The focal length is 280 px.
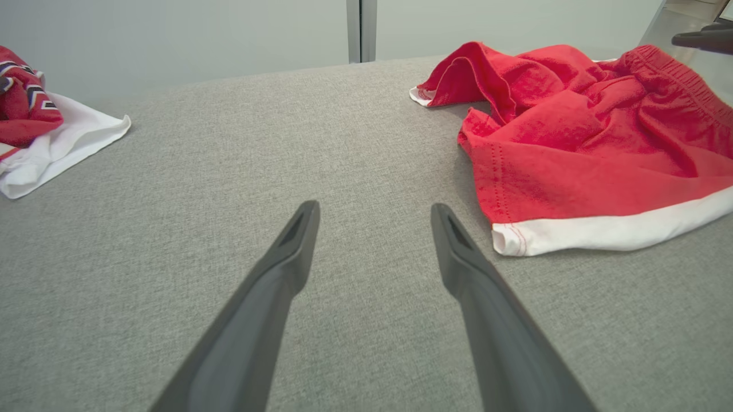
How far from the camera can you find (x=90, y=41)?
54.2cm

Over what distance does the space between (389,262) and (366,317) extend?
34 millimetres

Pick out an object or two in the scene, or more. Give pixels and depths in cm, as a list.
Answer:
- shorts [572, 143]: 22.1 cm

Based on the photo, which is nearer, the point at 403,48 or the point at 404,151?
the point at 404,151

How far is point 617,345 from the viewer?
0.14m

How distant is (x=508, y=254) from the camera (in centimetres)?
16.6

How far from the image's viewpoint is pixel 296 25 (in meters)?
0.65

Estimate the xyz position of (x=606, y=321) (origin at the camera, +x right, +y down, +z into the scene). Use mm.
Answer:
(135, 69, 151)

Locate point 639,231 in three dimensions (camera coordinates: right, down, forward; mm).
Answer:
(179, 22, 175)

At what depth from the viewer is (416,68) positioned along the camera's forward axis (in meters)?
0.37

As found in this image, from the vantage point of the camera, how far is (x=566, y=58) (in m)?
0.27

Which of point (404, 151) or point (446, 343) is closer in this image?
point (446, 343)

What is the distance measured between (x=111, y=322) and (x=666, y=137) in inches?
16.80

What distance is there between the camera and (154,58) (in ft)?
1.98

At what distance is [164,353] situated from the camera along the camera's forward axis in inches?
5.18

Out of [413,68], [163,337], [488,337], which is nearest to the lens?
[488,337]

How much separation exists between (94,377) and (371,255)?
0.15 m

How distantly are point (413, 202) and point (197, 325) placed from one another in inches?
5.71
